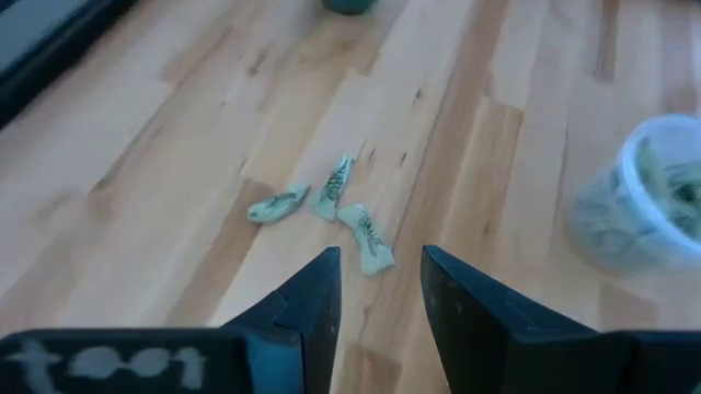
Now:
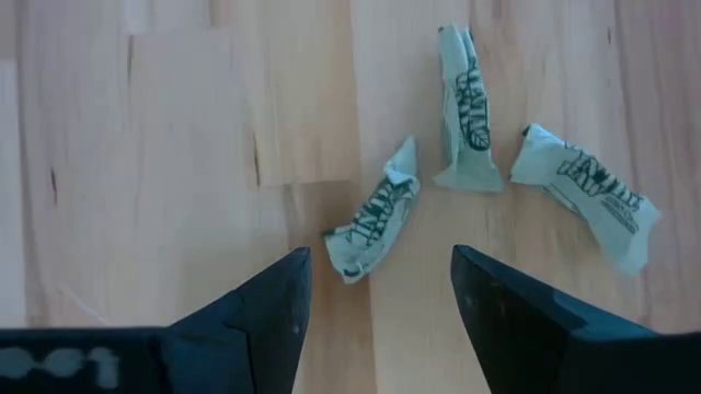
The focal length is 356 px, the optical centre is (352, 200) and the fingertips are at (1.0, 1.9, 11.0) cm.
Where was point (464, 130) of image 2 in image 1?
[328, 189]
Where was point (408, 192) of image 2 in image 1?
[295, 198]
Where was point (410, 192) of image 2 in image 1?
[295, 198]
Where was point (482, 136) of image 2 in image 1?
[334, 194]
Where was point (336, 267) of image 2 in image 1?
[248, 211]
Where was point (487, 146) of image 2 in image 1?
[334, 199]
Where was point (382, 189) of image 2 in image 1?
[284, 192]
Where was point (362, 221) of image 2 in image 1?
[268, 200]
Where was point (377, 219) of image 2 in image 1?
[275, 200]
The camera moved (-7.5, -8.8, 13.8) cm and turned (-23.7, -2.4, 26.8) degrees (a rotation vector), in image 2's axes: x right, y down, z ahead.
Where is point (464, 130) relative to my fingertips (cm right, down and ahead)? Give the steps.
Match in image 1: (328, 189)
Lens distortion: small
With the camera's turn undone = (328, 189) rotated by (23.7, 2.4, -26.8) degrees = (302, 47)
Shift in x = 302 - 464 = -162 px
Pixels from centre = 302 - 352 = -50 px
Depth = (focal length * move right - pixels from centre * move ahead) / shift = (356 * (-7.5) - (-50) * 13.8) / (-162) = (-2670 - (-690)) / (-162) = -1980 / (-162) = 12.2 cm
Right of the camera = (x - centre x) * depth / focal length = (464 - 352) * 12.2 / 356 = 3.8 cm
Down from the camera = (y - centre y) * depth / focal length = (130 - 200) * 12.2 / 356 = -2.4 cm
From the fingertips = (right, down, depth) - fingertips = (3.8, -2.4, 12.2) - (1.0, 1.9, 11.0) = (2.8, -4.3, 1.2) cm
Between the fingers? no
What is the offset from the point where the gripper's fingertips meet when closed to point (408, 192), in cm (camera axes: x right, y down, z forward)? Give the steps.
Match in image 1: (295, 198)
Lens distortion: small
With the camera's turn undone = (295, 198) rotated by (23.7, 2.4, -26.8) degrees = (276, 73)
Shift in x = 276 - 408 = -132 px
Pixels from centre = 276 - 352 = -76 px
Depth = (focal length * move right - pixels from centre * move ahead) / shift = (356 * (-7.5) - (-76) * 13.8) / (-132) = (-2670 - (-1048.8)) / (-132) = -1621.2 / (-132) = 12.3 cm
Right of the camera = (x - centre x) * depth / focal length = (408 - 352) * 12.3 / 356 = 1.9 cm
Down from the camera = (y - centre y) * depth / focal length = (192 - 200) * 12.3 / 356 = -0.3 cm
From the fingertips = (right, down, depth) - fingertips = (1.9, -0.3, 12.3) - (1.0, 1.9, 11.0) = (0.9, -2.2, 1.3) cm
Between the fingers? no
